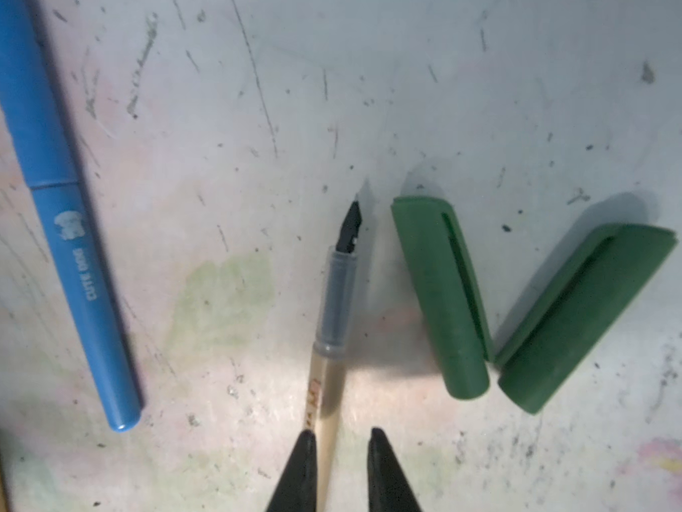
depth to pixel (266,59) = 97 millimetres.
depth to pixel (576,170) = 96 millimetres.
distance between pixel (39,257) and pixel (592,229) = 180 millimetres.
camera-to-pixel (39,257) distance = 118 millimetres.
